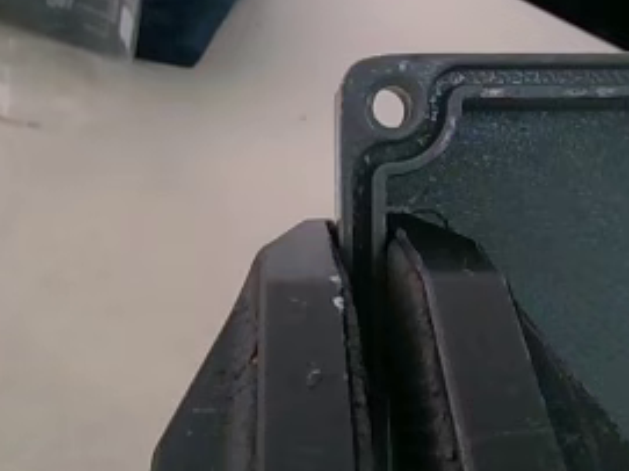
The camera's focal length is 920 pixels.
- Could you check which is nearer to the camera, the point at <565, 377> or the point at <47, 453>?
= point at <565, 377>
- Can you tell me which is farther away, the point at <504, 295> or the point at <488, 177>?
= point at <488, 177>
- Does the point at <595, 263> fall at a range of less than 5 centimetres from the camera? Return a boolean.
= false
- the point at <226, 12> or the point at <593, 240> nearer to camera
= point at <593, 240>
